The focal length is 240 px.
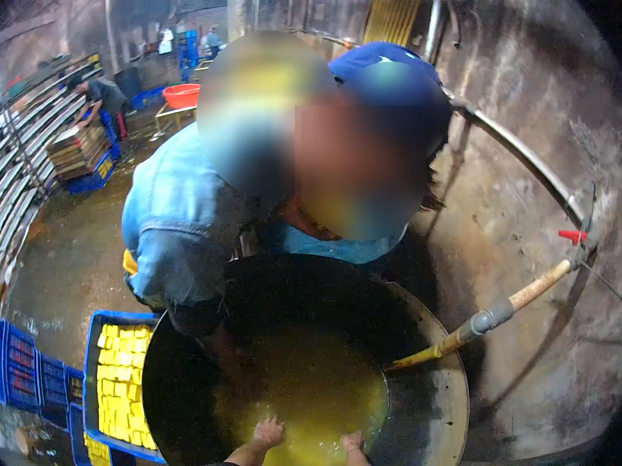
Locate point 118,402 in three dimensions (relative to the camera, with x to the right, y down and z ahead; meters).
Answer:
(-0.608, 0.557, 0.431)

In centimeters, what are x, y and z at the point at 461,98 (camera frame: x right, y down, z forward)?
(55.2, -47.9, 63.9)

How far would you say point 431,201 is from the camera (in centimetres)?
27.0

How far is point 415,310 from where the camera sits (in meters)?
0.443

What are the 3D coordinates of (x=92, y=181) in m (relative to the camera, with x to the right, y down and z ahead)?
(-2.491, -0.610, 1.859)

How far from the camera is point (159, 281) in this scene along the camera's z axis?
9.44 inches

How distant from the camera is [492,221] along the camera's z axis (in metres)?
0.634

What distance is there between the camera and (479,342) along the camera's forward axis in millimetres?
544

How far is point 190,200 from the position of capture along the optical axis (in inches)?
8.68

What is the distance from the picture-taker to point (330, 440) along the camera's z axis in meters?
0.508

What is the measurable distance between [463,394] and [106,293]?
2.142 meters

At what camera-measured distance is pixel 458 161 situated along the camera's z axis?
76.3 centimetres

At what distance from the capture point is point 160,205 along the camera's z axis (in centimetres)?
21.5
